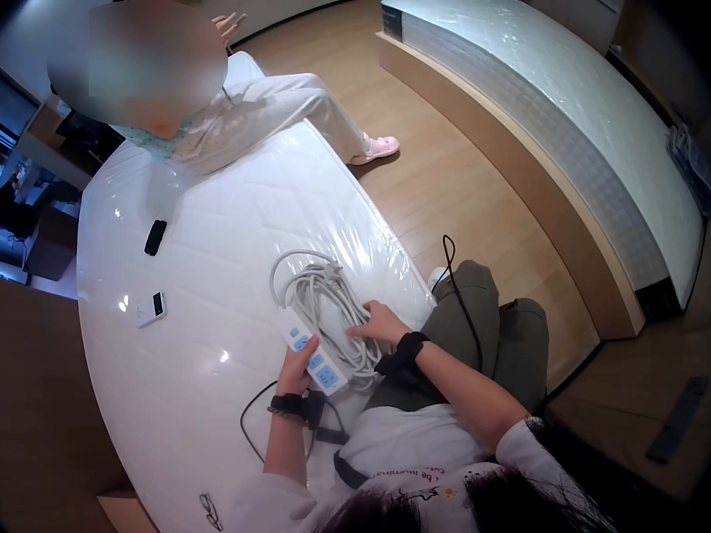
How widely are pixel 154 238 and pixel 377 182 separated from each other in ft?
2.91

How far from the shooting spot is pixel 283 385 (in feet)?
1.36

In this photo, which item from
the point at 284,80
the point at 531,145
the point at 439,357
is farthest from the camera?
the point at 531,145

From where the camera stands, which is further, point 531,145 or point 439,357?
point 531,145

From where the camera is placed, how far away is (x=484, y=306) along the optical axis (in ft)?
1.50

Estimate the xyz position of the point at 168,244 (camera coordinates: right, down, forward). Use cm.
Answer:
(-53.3, -6.9, 64.7)

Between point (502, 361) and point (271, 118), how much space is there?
2.693 ft

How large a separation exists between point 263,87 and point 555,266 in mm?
1270

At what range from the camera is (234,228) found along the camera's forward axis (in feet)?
2.04

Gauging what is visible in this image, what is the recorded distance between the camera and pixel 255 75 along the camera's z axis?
0.82 metres

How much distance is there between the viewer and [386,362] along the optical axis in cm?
41.2

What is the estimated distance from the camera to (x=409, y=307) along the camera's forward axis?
20.80 inches

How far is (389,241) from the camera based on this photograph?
56.9cm

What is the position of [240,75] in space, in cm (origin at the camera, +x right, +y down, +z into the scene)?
(-46.5, -81.4, 86.8)

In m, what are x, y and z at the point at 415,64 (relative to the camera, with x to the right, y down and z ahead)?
(0.328, -1.043, 1.104)

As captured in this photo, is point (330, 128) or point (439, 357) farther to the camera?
point (330, 128)

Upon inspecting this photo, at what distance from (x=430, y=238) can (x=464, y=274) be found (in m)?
0.63

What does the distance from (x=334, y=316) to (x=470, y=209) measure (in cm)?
85.6

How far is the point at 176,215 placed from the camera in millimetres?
670

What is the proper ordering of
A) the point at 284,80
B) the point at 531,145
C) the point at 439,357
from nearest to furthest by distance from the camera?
1. the point at 439,357
2. the point at 284,80
3. the point at 531,145

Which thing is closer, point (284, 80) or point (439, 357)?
point (439, 357)

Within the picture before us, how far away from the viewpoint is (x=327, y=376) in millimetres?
442

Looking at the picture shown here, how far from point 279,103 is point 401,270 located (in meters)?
0.58
